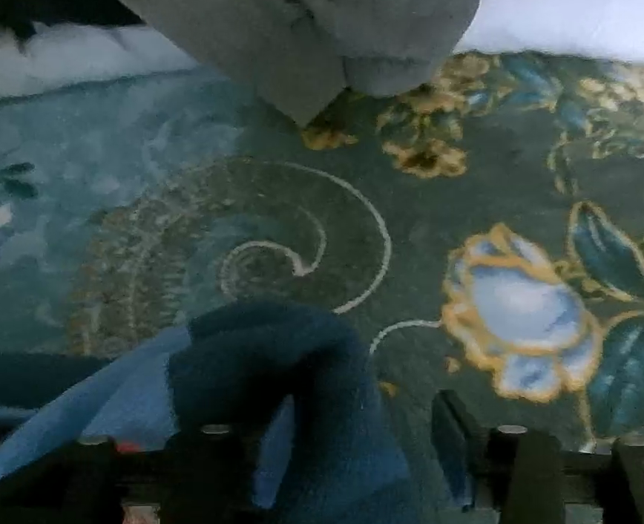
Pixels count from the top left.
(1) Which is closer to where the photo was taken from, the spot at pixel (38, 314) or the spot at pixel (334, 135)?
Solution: spot at pixel (38, 314)
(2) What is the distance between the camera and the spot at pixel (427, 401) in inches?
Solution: 8.2
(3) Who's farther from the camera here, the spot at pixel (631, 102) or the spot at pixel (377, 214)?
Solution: spot at pixel (631, 102)
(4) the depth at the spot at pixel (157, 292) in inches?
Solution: 9.5
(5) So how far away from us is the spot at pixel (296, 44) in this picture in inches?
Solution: 10.2
